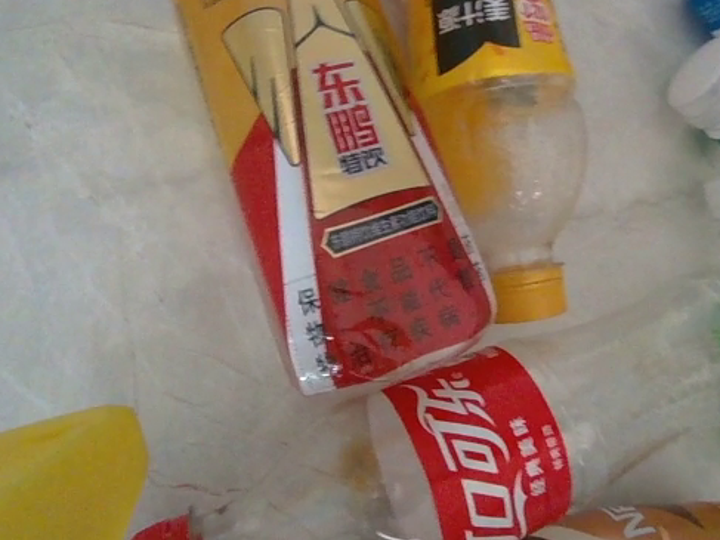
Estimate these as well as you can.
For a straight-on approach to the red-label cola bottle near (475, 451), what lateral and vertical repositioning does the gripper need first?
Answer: 0.013 m to the right, then 0.064 m down
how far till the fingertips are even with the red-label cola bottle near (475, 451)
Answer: 0.054 m
